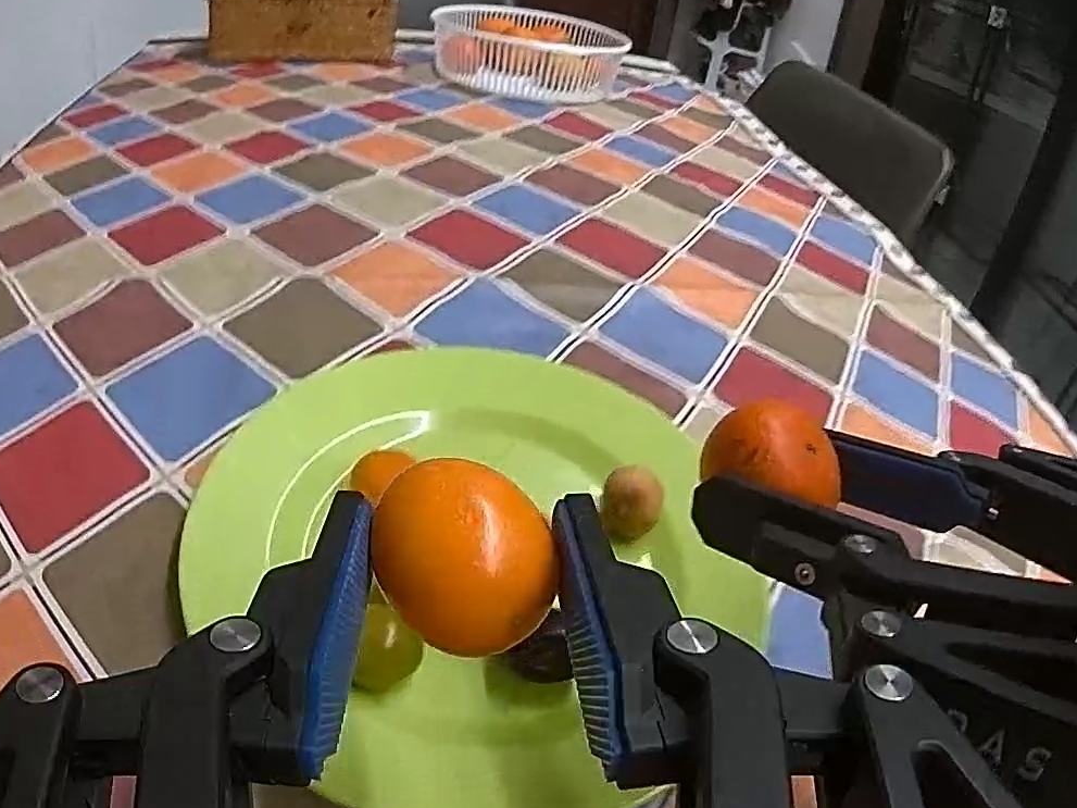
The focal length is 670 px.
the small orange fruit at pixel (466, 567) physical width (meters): 0.033
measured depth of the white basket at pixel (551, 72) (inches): 29.1
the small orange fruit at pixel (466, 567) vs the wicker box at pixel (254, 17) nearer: small orange fruit
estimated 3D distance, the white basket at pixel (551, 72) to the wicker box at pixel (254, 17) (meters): 0.381
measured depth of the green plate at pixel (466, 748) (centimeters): 17.5
